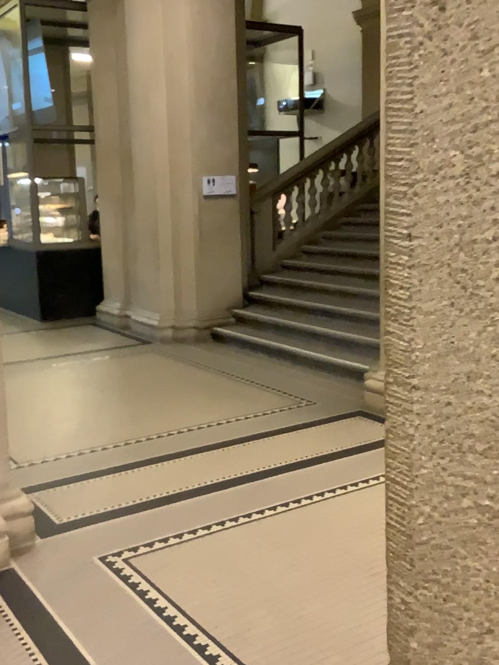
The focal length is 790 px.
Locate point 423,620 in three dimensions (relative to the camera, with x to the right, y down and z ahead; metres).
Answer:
(0.09, 0.15, 0.41)

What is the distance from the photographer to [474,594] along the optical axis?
38cm

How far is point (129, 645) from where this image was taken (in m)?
2.89

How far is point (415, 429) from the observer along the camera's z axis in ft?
1.31

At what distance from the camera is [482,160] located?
0.34 m

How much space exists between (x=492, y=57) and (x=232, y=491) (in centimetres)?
411

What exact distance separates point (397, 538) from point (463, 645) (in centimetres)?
6

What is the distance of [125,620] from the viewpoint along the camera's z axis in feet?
10.0

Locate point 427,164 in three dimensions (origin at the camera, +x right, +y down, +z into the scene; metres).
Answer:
(0.08, -0.08, 0.37)

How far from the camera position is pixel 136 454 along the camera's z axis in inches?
191

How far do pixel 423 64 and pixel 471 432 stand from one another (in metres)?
0.17

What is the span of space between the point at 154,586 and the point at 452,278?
10.4 ft

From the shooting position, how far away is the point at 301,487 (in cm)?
434

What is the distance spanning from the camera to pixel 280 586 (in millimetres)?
3295

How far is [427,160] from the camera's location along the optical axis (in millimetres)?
370

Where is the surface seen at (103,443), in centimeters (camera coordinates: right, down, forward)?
(-92, 70, 501)
